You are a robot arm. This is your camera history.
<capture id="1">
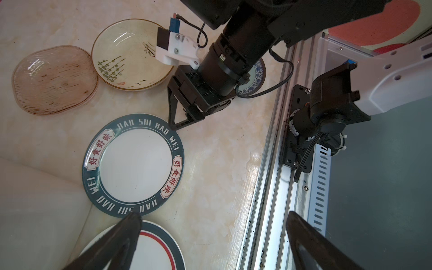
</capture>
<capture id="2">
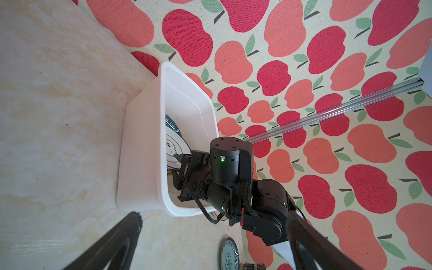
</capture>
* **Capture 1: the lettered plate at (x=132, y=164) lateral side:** left
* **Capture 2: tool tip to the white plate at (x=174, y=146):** 40 cm
